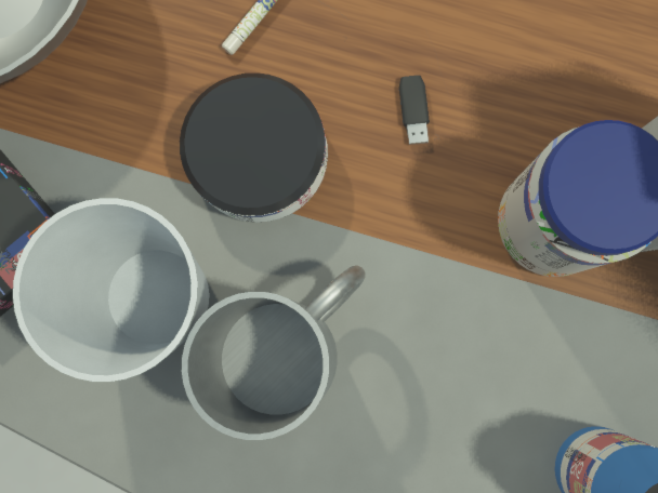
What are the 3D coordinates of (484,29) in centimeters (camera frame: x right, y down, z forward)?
(9.8, -13.7, 49.9)

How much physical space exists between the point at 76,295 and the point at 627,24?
37.2cm

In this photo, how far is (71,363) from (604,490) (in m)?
0.268

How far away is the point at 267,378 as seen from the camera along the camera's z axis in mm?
479

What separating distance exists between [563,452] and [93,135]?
0.344 m

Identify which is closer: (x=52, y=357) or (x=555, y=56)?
(x=52, y=357)

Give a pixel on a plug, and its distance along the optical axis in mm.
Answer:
(415, 108), 488 mm

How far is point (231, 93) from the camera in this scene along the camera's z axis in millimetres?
467

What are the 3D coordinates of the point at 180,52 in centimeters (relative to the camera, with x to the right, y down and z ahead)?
(-9.3, -12.2, 50.8)

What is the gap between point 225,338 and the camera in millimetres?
482

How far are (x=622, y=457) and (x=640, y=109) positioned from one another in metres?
0.225

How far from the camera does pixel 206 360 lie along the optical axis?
436 mm

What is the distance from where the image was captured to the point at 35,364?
0.492m

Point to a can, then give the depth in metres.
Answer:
(253,147), 0.463 metres

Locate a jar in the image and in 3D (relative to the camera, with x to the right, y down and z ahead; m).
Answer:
(589, 199), at (0.120, -0.022, 0.362)

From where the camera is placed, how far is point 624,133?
0.365m

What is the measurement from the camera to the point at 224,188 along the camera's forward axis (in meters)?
0.461

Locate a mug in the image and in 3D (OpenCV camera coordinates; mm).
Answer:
(264, 359), at (-39, 68, 481)

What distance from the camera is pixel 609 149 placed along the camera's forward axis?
364 millimetres
